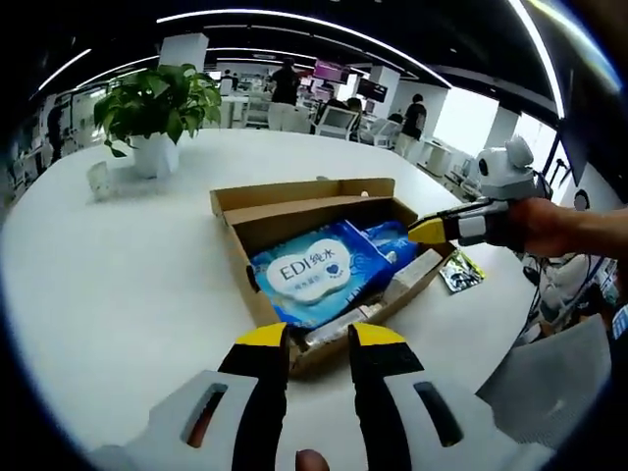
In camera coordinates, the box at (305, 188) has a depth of 43.0 centimetres.
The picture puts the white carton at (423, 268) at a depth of 26.3 centimetres.
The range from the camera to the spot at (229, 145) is 66.5 centimetres.
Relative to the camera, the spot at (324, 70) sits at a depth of 251.1 centimetres.
